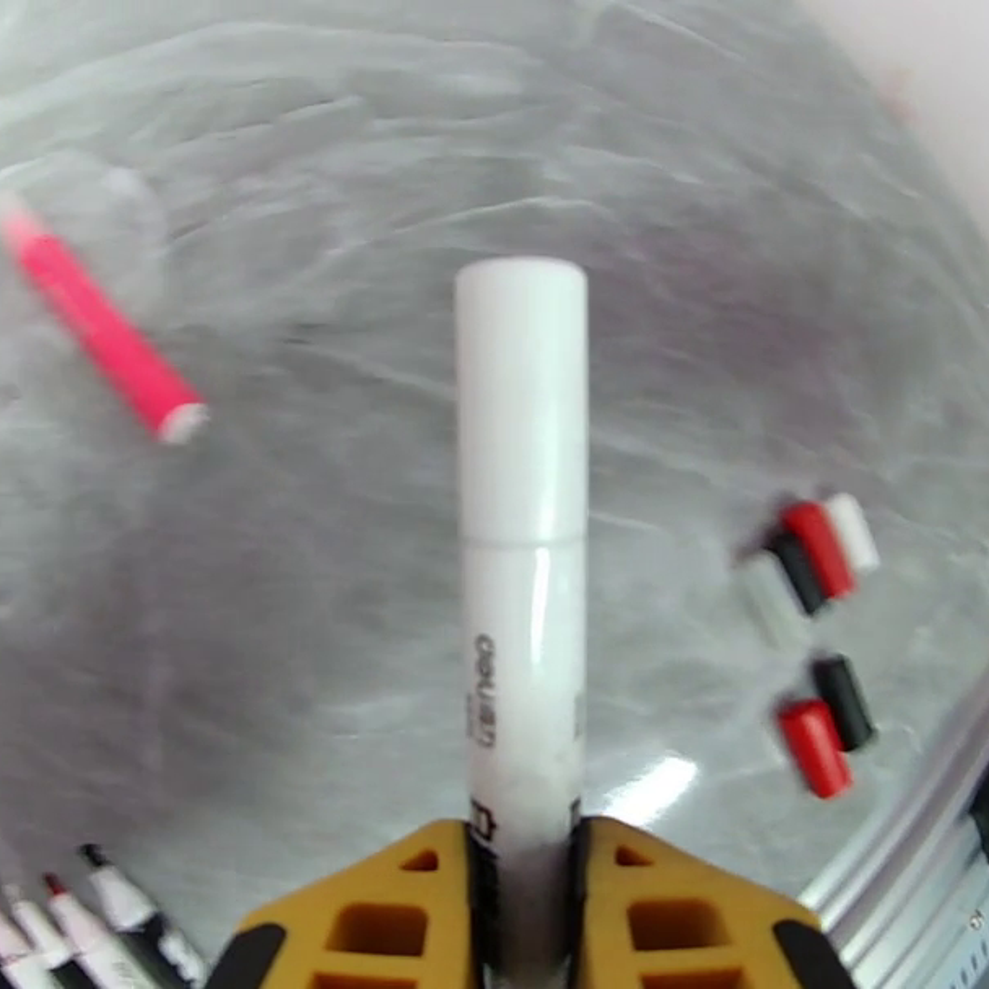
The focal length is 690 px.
[request] Width across the white cap at <518, 306>, please. Answer in centimetres. Answer in JSON.
[reply] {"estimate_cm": 1.4}
[request] What's the depth of the pink pen at <166, 404> in this frame? Answer in centimetres. Answer in JSON.
[reply] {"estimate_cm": 17.4}
[request] How long is the white cap at <518, 306>, as best you can tell? Answer in centimetres. Answer in JSON.
[reply] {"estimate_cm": 3.1}
[request] Tell me the distance between the camera and the white cap at <518, 306>. Answer in centimetres. Answer in JSON.
[reply] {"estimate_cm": 7.1}
